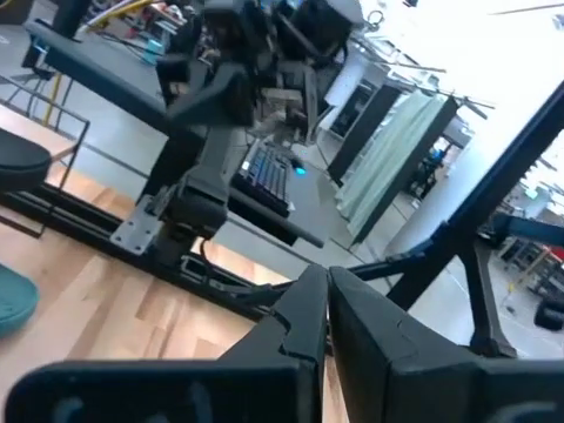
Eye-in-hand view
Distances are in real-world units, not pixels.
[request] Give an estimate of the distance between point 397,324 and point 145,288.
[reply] 53.0 cm
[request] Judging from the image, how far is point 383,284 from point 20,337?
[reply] Around 50.7 cm.
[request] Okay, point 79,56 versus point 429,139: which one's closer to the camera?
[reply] Looks like point 79,56.
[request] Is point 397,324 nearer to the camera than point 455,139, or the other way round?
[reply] Should be point 397,324.
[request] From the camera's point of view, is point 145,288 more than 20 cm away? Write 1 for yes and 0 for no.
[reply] 1
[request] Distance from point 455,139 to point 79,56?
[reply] Estimated: 366.7 cm.
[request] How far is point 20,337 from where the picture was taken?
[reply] About 38.7 cm from the camera.
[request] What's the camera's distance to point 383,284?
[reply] 64.3 cm, roughly.
